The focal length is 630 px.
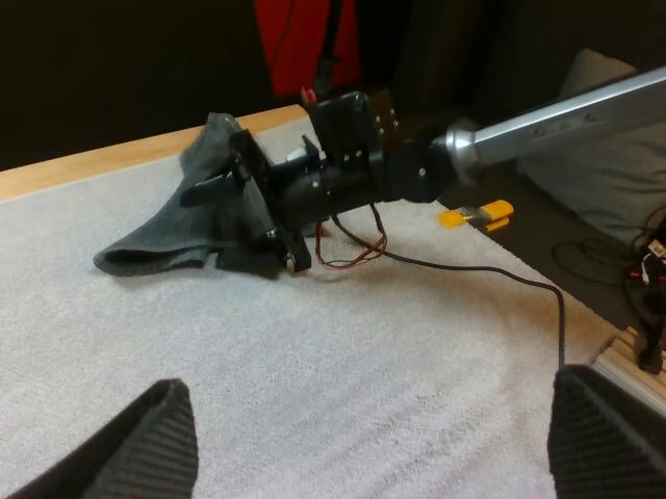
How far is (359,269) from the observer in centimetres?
70.3

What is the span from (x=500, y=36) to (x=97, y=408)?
1260 mm

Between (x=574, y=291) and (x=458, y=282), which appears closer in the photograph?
(x=458, y=282)

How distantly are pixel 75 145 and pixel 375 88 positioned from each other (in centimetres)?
81.3

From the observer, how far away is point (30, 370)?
524mm

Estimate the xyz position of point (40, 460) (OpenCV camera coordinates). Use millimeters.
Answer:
(-225, 146, 467)

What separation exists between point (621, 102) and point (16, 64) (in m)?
0.958

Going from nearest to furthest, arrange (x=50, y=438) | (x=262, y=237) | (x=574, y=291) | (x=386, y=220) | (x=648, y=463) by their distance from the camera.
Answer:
(x=648, y=463) → (x=50, y=438) → (x=262, y=237) → (x=386, y=220) → (x=574, y=291)

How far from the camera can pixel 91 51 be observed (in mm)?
1101

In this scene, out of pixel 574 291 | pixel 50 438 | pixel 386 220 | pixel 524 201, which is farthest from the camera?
pixel 524 201

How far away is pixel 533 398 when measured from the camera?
60.3 cm

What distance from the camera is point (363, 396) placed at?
56.8 centimetres

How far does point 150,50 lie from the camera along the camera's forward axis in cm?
117.1

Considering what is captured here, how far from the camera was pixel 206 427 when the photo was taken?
0.514 m

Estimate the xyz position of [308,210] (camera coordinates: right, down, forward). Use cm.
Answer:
(-3.7, -4.8, 61.2)

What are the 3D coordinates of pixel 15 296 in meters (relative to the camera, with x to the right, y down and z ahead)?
(-0.302, 0.033, 0.582)

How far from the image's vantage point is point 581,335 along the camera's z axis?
27.05 inches

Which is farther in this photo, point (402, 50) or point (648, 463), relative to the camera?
point (402, 50)

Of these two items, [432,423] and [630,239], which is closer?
[432,423]

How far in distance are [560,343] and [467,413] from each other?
159mm

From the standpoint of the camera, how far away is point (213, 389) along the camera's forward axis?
0.545 meters

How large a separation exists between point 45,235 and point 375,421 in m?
0.385

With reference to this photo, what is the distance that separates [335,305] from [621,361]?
29.6 centimetres
